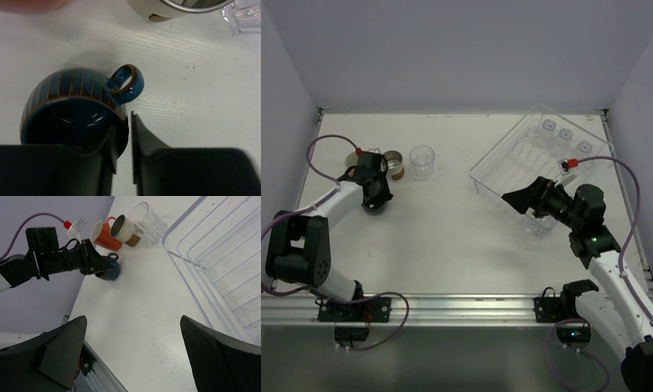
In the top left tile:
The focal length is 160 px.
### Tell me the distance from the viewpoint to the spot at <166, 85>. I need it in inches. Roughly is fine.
7 in

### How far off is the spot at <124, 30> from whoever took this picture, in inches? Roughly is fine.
6 in

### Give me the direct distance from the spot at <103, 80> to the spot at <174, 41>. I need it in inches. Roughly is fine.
4 in

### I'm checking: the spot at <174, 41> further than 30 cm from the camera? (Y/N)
N

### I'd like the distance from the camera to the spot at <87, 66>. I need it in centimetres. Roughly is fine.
17 cm

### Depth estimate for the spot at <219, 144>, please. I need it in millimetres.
223 mm

